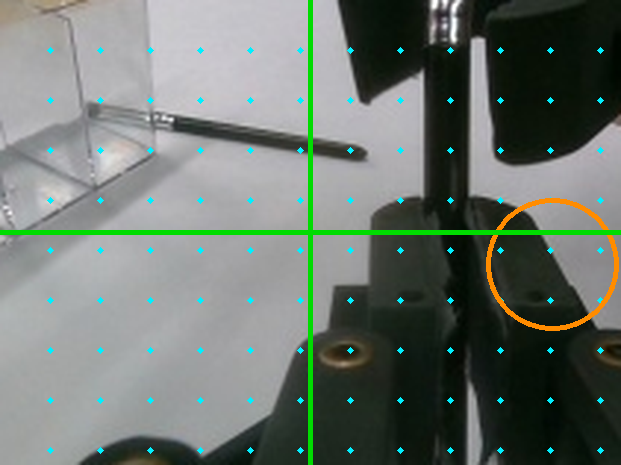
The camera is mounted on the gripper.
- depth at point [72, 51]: 246 millimetres.
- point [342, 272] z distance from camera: 265 millimetres.
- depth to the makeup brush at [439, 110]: 87 millimetres.
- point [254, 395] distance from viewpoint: 216 millimetres.
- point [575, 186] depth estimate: 329 millimetres.
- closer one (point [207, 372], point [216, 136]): Point [207, 372].
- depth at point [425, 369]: 71 millimetres.
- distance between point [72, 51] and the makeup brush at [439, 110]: 197 millimetres.
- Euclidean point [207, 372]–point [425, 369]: 162 millimetres.
